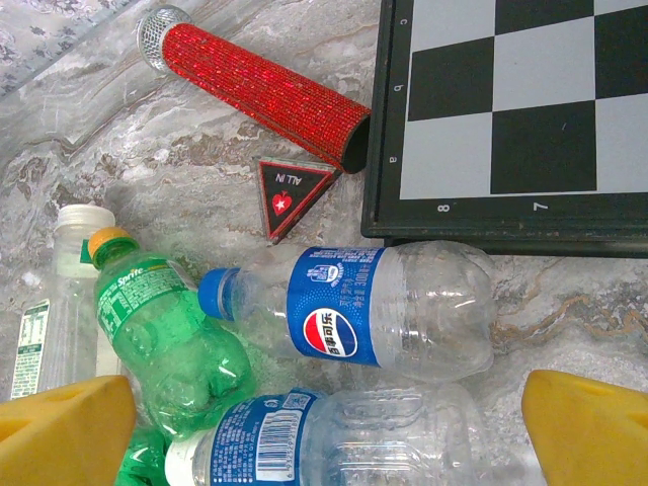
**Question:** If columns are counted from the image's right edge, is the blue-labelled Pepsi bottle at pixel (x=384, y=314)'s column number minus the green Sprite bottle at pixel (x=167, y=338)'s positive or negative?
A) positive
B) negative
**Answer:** B)

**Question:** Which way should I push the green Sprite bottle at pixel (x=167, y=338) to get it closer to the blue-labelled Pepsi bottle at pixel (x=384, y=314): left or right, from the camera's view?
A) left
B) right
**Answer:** B)

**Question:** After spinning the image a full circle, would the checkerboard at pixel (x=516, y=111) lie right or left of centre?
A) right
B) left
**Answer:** A)

